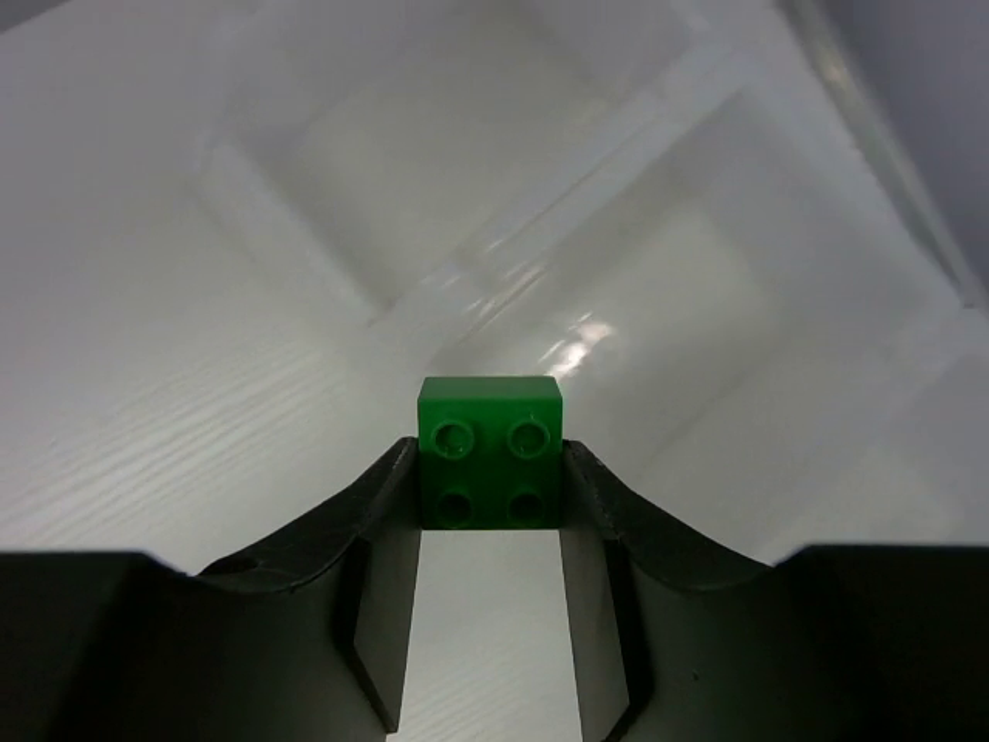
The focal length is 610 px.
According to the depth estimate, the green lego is 13.2 cm from the camera.
